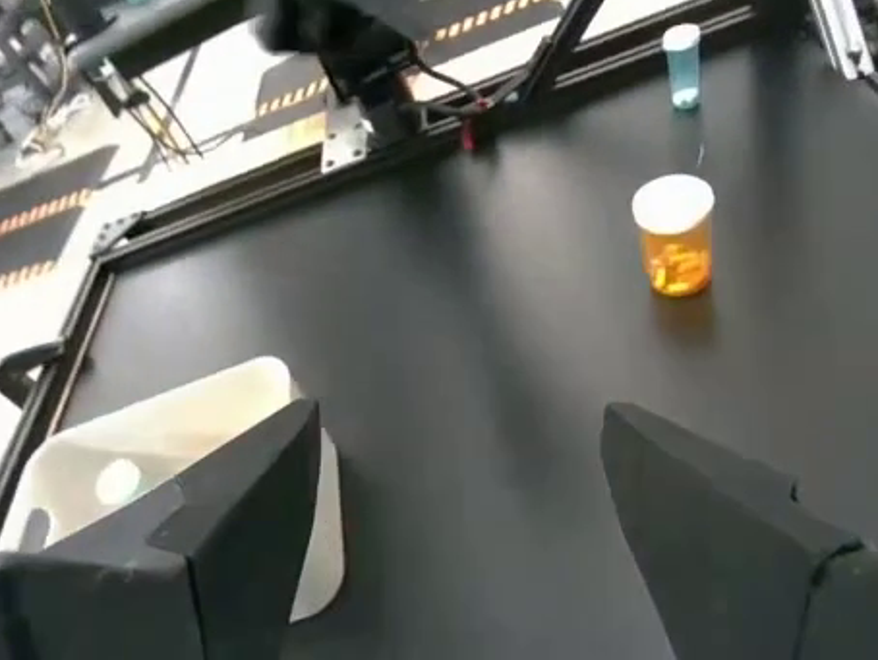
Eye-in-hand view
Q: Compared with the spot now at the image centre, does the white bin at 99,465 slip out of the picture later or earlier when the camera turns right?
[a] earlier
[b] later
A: [a]
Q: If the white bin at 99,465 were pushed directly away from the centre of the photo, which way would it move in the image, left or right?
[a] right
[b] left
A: [b]
